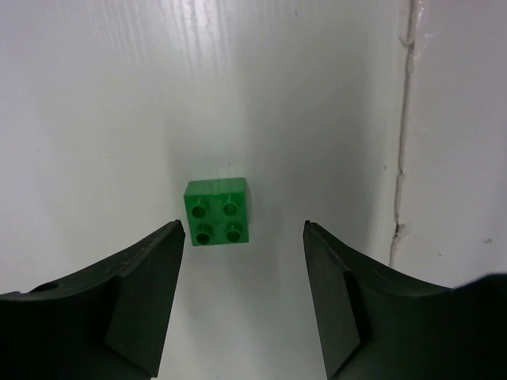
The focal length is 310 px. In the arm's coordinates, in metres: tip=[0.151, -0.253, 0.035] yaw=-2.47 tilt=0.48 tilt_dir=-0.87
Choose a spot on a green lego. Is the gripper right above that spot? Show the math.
Green lego: at (218, 211)
Spot straight below the gripper: (244, 213)
Gap right in the image ~ -0.013 m
Gap up in the image ~ 0.001 m
Image right, in the arm's axes = (cos(yaw), sin(yaw)) = (cos(-2.47), sin(-2.47)) = (-0.783, -0.622)
Image up, in the arm's axes = (-sin(yaw), cos(yaw)) = (0.622, -0.783)
Move = gap right * image right + gap up * image up = -0.013 * (-0.783, -0.622) + 0.001 * (0.622, -0.783) = (0.011, 0.007) m
Target = tip + move = (0.151, -0.253) + (0.011, 0.007) = (0.162, -0.246) m
Distance to move = sqrt(0.011**2 + 0.007**2) = 0.013 m
Lined up (within 0.02 m)? 0.013 < 0.02, so yes
